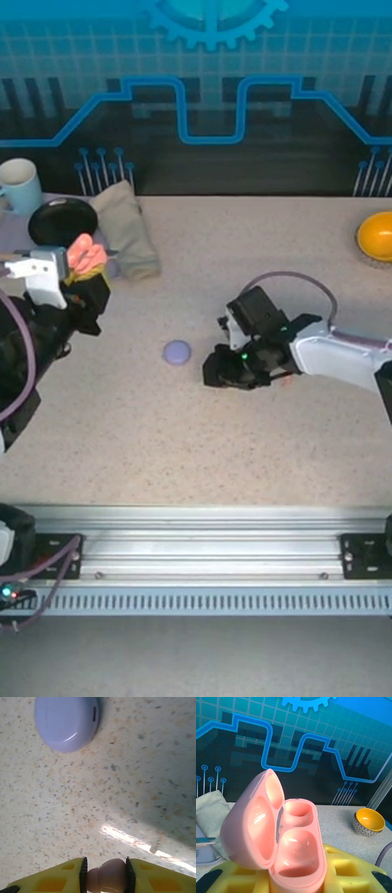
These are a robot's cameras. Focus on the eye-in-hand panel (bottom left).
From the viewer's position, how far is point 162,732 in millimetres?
100

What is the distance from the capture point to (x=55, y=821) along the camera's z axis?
163 mm

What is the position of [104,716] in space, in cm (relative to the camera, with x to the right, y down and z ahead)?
(0.5, -5.2, 11.9)

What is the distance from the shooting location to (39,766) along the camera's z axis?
0.163m

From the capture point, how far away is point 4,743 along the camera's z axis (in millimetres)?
188

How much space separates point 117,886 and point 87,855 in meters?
0.068

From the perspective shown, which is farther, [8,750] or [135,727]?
[8,750]

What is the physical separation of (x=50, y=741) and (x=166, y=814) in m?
0.091

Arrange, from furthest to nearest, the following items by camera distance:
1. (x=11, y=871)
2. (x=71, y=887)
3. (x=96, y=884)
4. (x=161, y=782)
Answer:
(x=11, y=871) > (x=161, y=782) > (x=96, y=884) > (x=71, y=887)

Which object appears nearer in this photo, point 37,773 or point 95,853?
point 95,853

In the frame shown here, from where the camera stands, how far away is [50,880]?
7.0cm

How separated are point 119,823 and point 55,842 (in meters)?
0.074

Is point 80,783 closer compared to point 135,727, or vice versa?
point 135,727

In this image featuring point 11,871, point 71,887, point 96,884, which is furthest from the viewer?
point 11,871

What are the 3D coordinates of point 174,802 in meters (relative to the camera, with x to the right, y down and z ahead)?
(0.045, 0.004, 0.102)

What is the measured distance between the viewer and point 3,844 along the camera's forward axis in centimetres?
22.6

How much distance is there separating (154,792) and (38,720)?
94 mm

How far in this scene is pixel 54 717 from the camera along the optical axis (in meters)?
0.121

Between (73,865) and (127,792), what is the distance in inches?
2.35

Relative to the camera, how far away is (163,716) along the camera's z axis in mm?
98

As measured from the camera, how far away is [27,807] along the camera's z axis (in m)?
0.184

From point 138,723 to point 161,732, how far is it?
1.6 cm

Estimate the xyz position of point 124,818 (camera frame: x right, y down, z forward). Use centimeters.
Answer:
(1.8, 1.7, 12.3)
